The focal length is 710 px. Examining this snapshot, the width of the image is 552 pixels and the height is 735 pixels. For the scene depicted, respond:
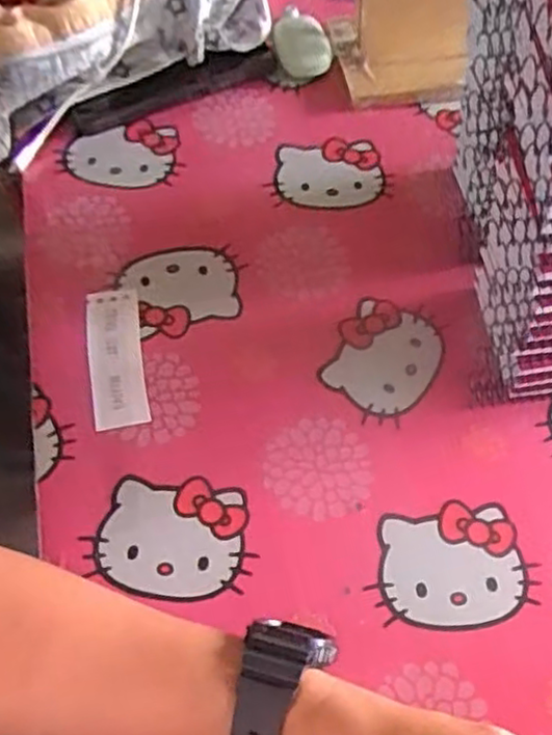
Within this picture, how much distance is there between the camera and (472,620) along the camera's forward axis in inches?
13.49

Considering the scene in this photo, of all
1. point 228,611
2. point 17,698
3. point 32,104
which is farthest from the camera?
point 32,104

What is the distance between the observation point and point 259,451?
417 millimetres

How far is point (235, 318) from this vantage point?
48.6cm

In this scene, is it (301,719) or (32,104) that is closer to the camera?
(301,719)

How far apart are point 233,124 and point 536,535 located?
0.398 meters

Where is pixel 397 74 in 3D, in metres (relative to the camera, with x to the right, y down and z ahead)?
(0.103, -0.226, 0.627)

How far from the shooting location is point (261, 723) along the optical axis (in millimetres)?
271

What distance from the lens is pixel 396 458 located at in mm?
409

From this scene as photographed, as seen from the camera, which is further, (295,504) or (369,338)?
(369,338)

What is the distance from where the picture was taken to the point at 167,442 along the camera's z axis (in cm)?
42.9

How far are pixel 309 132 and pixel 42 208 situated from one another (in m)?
0.203

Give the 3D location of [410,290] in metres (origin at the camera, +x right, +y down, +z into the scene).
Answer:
(0.092, -0.048, 0.491)

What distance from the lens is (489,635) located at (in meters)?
0.337

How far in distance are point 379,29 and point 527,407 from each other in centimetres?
33.7

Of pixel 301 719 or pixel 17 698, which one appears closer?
pixel 301 719

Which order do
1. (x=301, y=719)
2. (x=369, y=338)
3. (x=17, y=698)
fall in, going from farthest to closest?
(x=369, y=338)
(x=17, y=698)
(x=301, y=719)

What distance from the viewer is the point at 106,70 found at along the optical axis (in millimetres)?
599

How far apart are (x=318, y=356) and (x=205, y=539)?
0.464ft

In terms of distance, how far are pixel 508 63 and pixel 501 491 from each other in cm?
22.8

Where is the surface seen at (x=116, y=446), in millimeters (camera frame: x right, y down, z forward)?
(-91, 50, 430)

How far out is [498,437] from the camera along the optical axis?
412 mm

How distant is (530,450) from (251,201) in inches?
10.74
